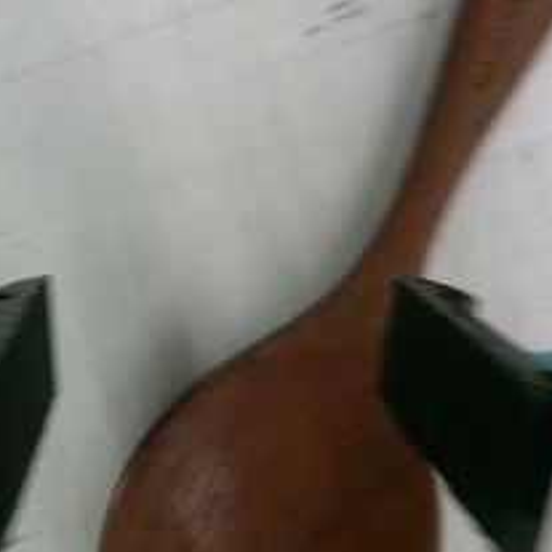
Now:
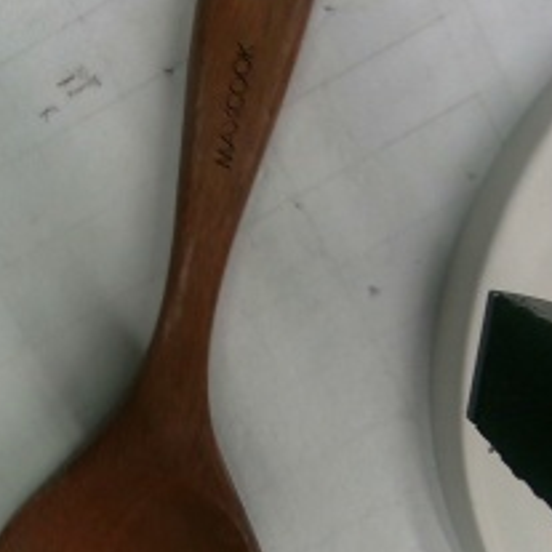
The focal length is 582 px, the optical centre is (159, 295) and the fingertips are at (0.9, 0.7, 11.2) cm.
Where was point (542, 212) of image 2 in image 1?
out of view
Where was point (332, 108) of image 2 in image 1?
out of view
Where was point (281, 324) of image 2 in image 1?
[486, 265]
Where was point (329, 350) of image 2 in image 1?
[532, 300]
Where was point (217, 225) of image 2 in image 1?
[459, 141]
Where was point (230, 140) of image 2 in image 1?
[490, 67]
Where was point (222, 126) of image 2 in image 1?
[486, 54]
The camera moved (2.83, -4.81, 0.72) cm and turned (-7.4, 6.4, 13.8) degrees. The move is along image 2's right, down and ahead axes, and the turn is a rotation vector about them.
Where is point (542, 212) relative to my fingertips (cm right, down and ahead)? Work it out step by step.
Match in image 1: out of view, so can't triangulate
Estimated depth ≈ 12.3 cm
Right of the camera = (x - centre x) × depth / focal length = (542 - 159) × 12.3 / 582 = 8.1 cm
Down from the camera = (y - centre y) × depth / focal length = (212 - 295) × 12.3 / 582 = -1.8 cm
From the fingertips = (right, down, depth) - fingertips = (8.1, -1.8, 12.3) - (0.9, 0.7, 11.2) = (7.2, -2.5, 1.1) cm
Between the fingers? no
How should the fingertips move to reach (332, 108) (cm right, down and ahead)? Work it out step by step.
Match in image 1: out of view, so can't triangulate
Estimated depth ≈ 12.8 cm
Right of the camera = (x - centre x) × depth / focal length = (332 - 159) × 12.8 / 582 = 3.8 cm
Down from the camera = (y - centre y) × depth / focal length = (108 - 295) × 12.8 / 582 = -4.1 cm
From the fingertips = (right, down, depth) - fingertips = (3.8, -4.1, 12.8) - (0.9, 0.7, 11.2) = (2.9, -4.8, 1.6) cm
Between the fingers? no
